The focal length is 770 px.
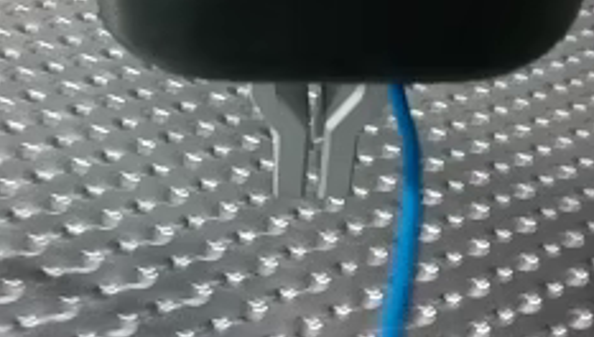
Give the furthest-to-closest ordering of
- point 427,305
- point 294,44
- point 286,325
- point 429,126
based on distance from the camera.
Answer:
1. point 429,126
2. point 427,305
3. point 286,325
4. point 294,44

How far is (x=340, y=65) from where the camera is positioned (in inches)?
3.62

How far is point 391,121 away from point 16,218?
0.559ft

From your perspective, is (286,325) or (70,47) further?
(70,47)

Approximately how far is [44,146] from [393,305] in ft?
0.483

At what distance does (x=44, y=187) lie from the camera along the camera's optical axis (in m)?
0.288

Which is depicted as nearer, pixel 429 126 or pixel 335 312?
pixel 335 312

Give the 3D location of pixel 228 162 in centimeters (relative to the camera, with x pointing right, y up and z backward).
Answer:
(-2.8, 0.3, -31.8)

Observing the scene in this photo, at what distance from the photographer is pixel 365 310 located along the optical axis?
0.284m

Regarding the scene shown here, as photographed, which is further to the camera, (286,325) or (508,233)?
(508,233)

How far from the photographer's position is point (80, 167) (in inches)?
11.83

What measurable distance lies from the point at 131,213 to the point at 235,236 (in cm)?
4.0

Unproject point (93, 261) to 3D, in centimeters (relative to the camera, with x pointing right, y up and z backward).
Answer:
(-7.2, -3.3, -27.1)

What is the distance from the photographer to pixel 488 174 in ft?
1.140

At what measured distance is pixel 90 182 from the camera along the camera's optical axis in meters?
0.294

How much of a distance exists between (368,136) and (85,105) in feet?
0.408

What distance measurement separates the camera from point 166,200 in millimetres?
297

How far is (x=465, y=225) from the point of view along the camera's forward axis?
323 millimetres

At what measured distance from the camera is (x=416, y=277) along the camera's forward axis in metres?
0.300

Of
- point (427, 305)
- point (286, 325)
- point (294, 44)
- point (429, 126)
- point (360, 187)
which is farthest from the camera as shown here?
point (429, 126)

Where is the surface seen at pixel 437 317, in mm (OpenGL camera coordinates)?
(51, -54, -289)

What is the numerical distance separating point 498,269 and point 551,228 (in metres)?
0.037

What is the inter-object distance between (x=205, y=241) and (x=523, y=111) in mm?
182
